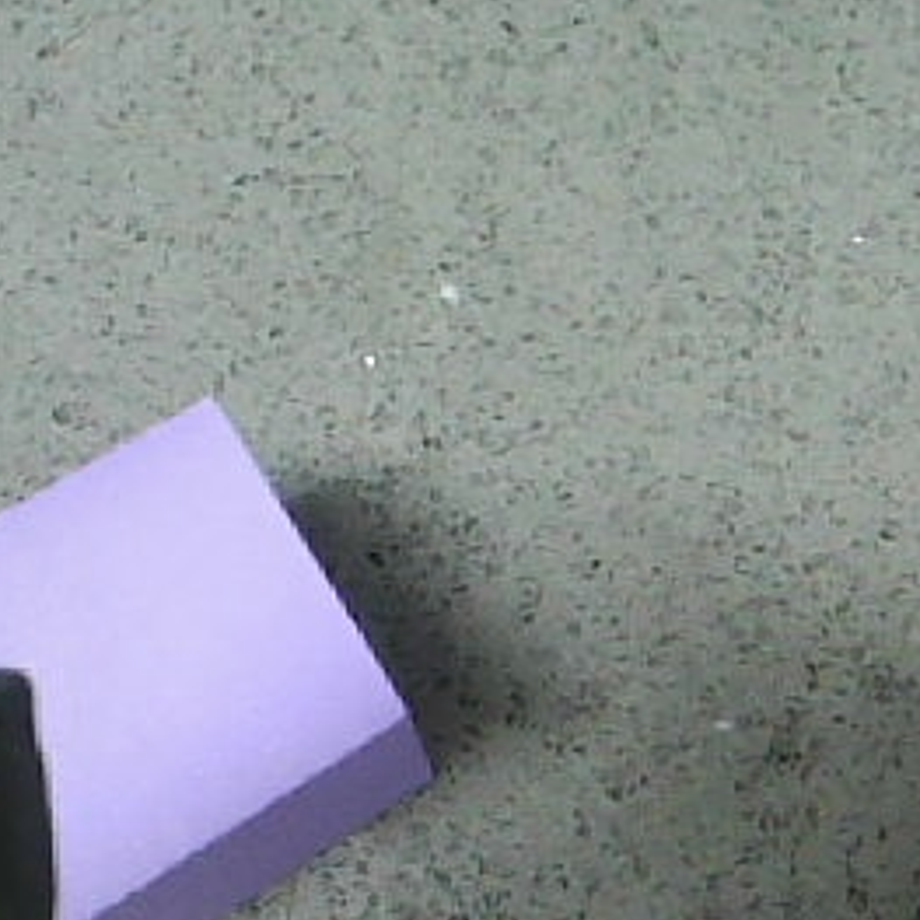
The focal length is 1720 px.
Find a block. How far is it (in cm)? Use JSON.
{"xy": [225, 729], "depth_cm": 24.9}
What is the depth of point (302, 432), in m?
0.328
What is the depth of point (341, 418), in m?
0.330
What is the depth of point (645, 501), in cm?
32.7
